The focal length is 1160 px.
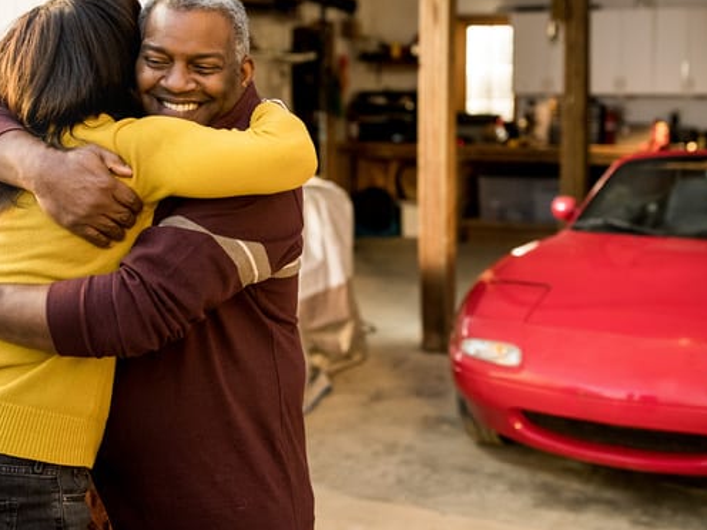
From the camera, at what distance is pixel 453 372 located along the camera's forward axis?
15.4 ft

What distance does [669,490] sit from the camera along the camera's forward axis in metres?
4.59

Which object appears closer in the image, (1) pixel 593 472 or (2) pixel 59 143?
(2) pixel 59 143

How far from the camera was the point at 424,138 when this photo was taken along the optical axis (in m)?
6.95

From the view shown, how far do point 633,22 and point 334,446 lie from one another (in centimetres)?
898

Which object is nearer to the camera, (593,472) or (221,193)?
(221,193)

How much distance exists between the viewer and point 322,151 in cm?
1288

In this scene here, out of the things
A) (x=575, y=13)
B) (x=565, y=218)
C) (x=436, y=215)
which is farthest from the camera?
(x=575, y=13)

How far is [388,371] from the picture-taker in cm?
655

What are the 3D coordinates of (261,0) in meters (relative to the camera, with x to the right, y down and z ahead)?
(-0.93, -2.68, 11.70)

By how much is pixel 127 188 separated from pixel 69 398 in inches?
11.7

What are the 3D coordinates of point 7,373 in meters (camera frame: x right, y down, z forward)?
(-0.47, 0.15, 1.57)

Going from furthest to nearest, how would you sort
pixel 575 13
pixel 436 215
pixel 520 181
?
pixel 520 181 → pixel 575 13 → pixel 436 215

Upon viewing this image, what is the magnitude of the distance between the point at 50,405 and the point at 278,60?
35.6 feet

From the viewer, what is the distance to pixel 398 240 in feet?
41.8

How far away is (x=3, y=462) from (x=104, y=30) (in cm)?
62

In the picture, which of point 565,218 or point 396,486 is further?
point 565,218

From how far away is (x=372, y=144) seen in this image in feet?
43.4

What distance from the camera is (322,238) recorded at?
6212mm

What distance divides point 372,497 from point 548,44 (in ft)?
31.3

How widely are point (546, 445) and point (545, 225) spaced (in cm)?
821

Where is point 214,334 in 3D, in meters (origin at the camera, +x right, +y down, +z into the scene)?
(-0.20, 0.10, 1.65)

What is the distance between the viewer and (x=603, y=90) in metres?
12.9
